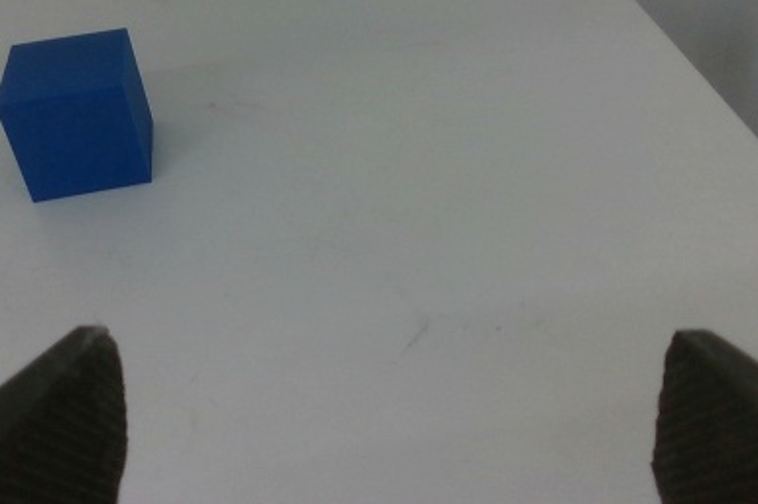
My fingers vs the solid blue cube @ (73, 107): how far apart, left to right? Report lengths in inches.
4.6 in to the left
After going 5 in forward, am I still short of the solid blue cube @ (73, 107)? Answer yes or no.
yes
